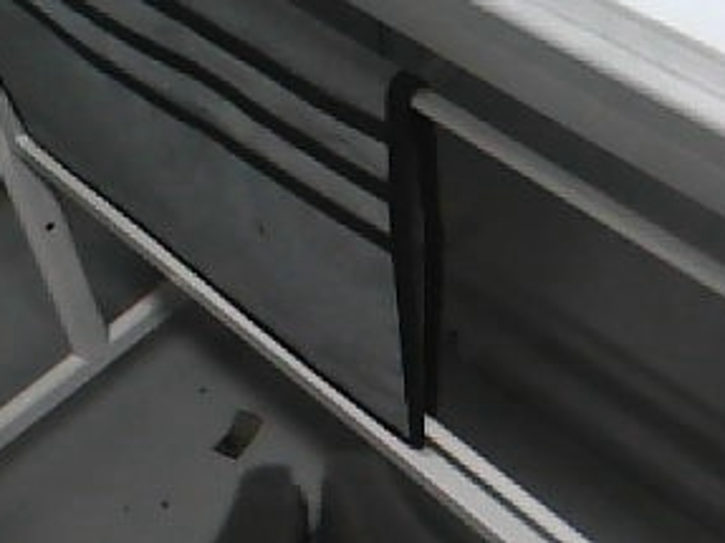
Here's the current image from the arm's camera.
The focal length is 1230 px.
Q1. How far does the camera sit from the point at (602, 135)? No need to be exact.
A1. about 0.40 m

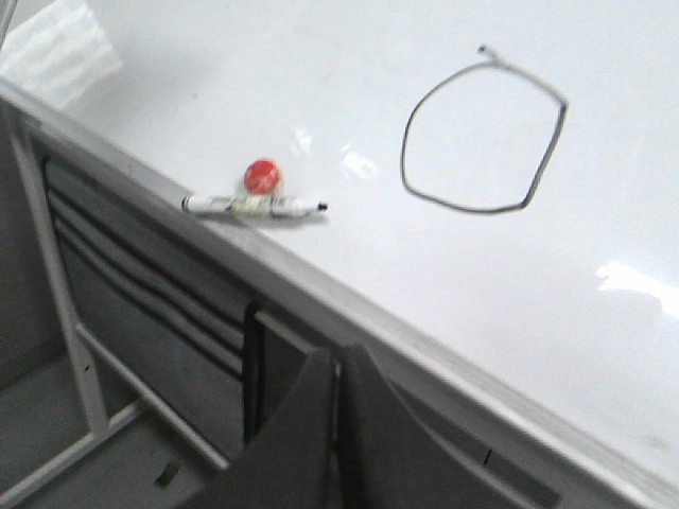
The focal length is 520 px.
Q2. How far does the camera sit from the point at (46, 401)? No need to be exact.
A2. about 1.19 m

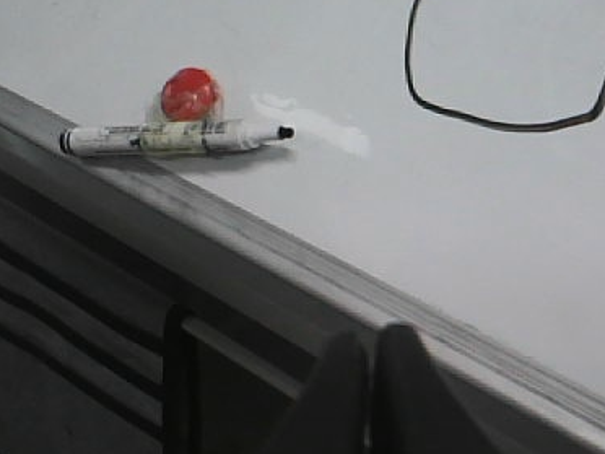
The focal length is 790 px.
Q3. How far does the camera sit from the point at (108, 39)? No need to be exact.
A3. about 0.44 m

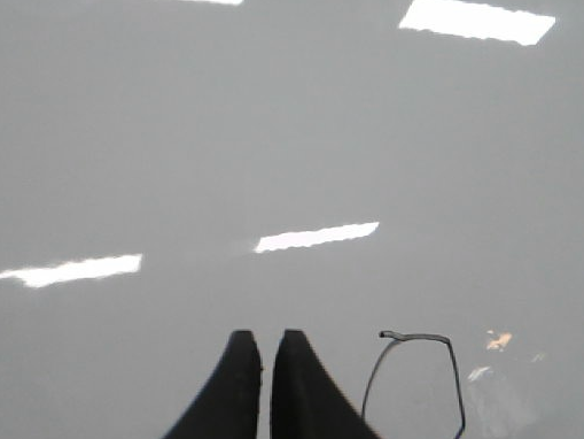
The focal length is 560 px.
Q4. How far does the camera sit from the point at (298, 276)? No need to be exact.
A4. about 0.33 m

